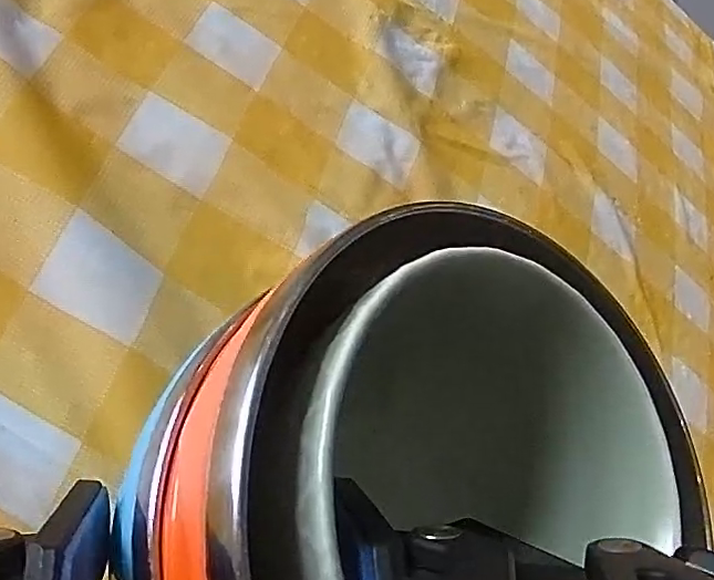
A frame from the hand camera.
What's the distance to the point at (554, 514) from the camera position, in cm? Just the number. 17.2
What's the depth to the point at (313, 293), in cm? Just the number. 12.4
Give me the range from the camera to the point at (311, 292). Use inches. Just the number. 4.8
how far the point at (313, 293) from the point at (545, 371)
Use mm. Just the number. 65
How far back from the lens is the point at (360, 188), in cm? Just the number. 28.2
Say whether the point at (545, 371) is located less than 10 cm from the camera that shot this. no
